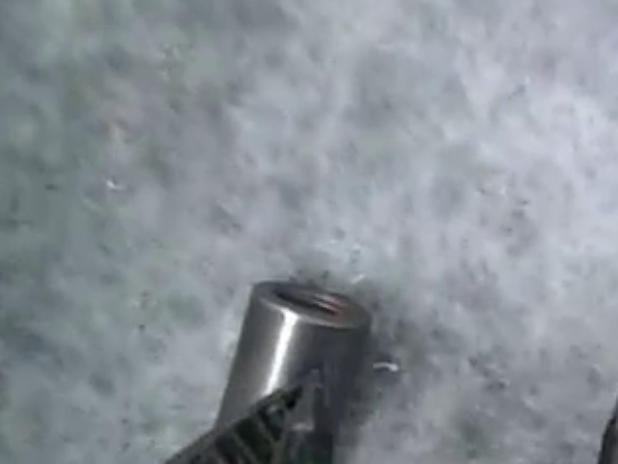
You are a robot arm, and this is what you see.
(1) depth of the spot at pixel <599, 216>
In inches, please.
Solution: 5.1
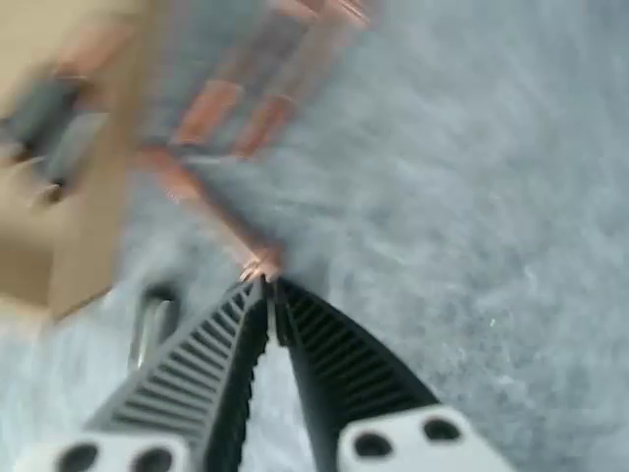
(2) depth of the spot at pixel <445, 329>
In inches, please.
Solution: 7.1
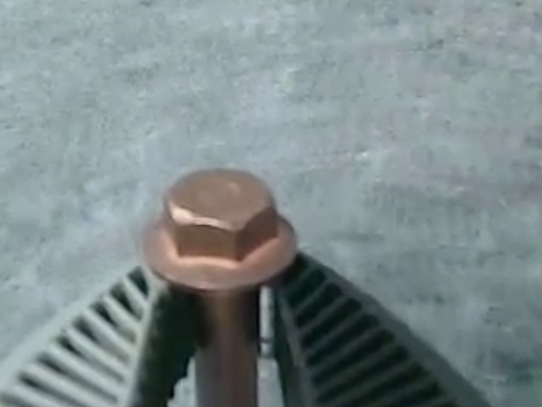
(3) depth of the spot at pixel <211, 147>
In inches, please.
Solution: 8.3
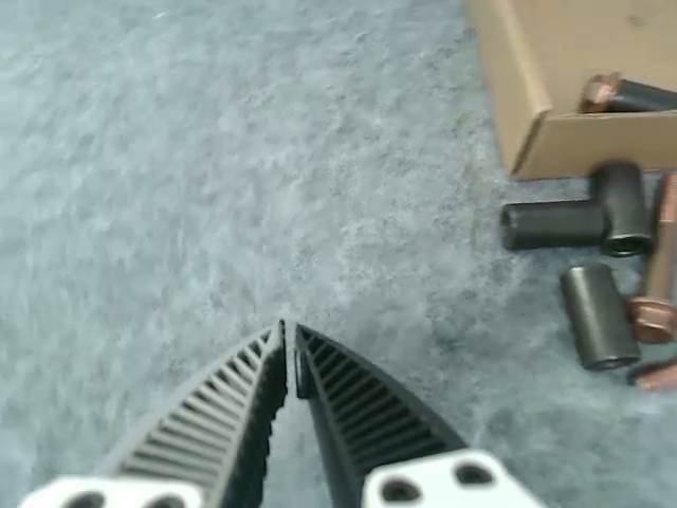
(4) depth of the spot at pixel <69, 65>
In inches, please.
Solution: 10.6
